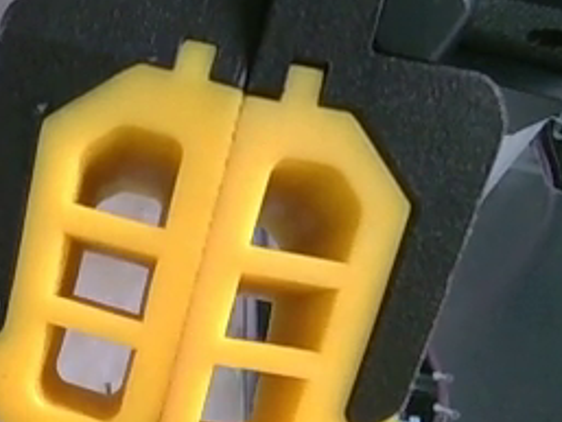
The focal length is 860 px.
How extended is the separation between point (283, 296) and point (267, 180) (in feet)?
0.053

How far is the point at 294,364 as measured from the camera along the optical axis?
0.097m

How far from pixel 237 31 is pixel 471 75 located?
0.077 ft

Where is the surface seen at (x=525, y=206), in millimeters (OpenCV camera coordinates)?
(213, -3, 827)

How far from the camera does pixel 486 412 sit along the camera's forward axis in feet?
2.192

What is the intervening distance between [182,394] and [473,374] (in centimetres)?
61.8

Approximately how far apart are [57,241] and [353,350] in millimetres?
34

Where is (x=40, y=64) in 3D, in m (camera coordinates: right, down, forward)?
(-0.025, -0.015, 0.087)

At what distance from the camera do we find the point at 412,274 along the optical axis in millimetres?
95

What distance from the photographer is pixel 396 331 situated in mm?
96

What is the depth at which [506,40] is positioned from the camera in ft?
0.430

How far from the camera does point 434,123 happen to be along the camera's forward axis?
0.301 feet

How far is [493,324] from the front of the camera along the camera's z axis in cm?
72.4

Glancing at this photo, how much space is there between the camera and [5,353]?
0.094 m

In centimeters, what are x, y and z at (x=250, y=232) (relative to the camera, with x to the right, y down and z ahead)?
(-0.3, 0.2, 9.3)

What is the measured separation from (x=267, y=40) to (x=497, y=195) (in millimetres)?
762

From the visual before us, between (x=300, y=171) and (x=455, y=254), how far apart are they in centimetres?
1.8

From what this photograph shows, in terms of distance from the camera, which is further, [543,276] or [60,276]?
[543,276]

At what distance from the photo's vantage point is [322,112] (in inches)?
3.58
